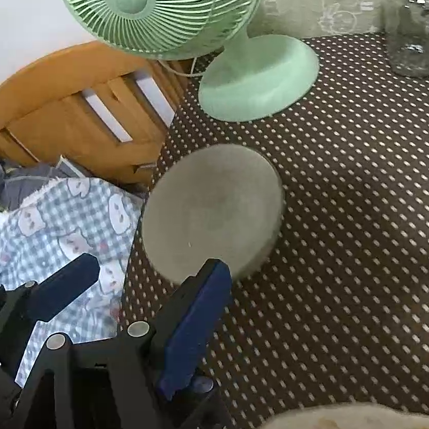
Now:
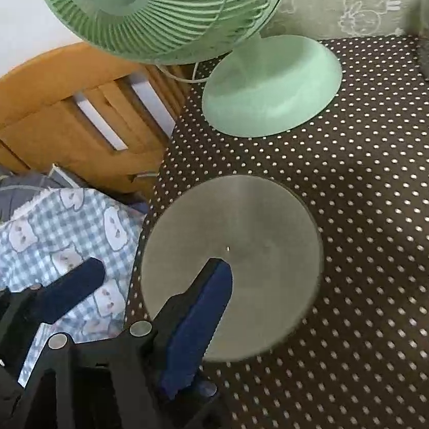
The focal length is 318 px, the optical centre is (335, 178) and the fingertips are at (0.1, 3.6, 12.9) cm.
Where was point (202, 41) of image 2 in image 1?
[196, 40]
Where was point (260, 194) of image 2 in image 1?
[249, 175]
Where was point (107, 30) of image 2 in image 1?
[120, 32]
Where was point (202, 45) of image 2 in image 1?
[196, 43]
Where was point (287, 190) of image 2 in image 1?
[272, 169]
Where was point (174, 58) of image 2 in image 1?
[174, 54]
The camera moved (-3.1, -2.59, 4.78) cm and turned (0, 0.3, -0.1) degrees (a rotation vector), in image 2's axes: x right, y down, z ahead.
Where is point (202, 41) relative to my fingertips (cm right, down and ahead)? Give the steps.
In image 1: (196, 40)
Lens distortion: too large to triangulate
Estimated depth ≈ 19.9 cm
Right of the camera ≈ -9.5 cm
Down from the camera ≈ -9.9 cm
From the fingertips = (right, down, depth) - fingertips = (-9.5, -9.9, 19.9) - (0.1, 3.6, 12.9) = (-9.6, -13.5, 7.0) cm
If I closed now, would that point be between the fingertips? no
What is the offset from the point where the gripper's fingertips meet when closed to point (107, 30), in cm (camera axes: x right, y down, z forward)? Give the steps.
In image 1: (120, 32)
Lens distortion: too large to triangulate
Estimated depth ≈ 16.6 cm
Right of the camera ≈ -16.4 cm
Down from the camera ≈ -10.7 cm
From the fingertips = (right, down, depth) - fingertips = (-16.4, -10.7, 16.6) - (0.1, 3.6, 12.9) = (-16.5, -14.3, 3.7) cm
If I closed now, would that point be between the fingertips? no
